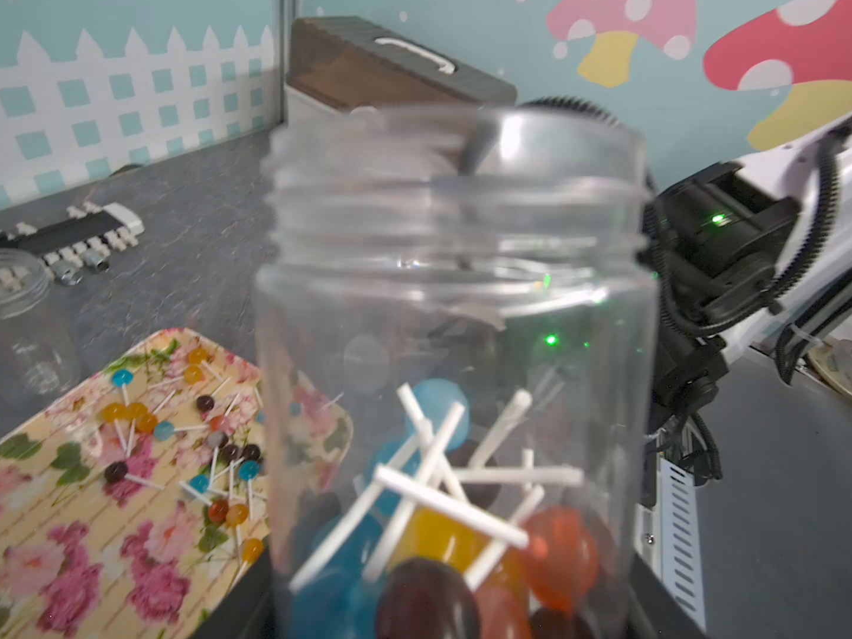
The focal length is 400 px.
1. What is the remaining forward travel for the fingers to reach the flowered tray at (105, 571)? In cm, please. Tell me briefly.
9.1 centimetres forward.
2. lateral offset of the flowered tray at (105, 571) from the gripper fingers? In cm, please. Tell me briefly.
Estimate: 22.1 centimetres to the left.
3. The flowered tray at (105, 571): how far above or below the gripper axis, as the wrist camera sees it? In cm, please. Tell me briefly.
A correction of 17.9 centimetres down.
